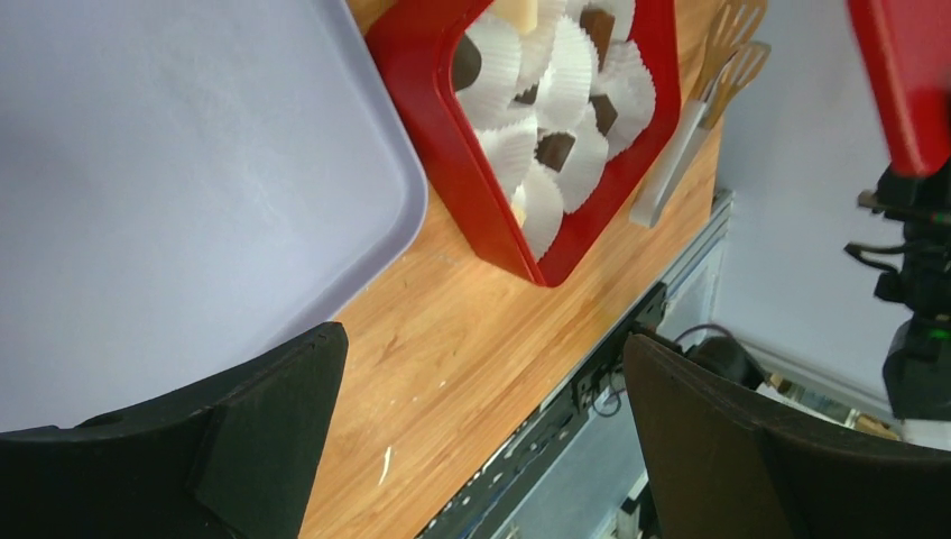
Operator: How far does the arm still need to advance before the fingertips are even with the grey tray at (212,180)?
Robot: Around 74 millimeters
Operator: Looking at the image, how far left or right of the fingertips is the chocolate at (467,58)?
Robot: Left: 11 millimeters
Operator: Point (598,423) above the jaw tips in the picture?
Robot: No
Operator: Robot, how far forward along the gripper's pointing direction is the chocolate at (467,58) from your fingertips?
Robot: Around 166 millimeters
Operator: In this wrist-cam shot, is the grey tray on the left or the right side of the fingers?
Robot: Left
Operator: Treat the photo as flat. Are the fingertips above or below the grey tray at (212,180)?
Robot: Below
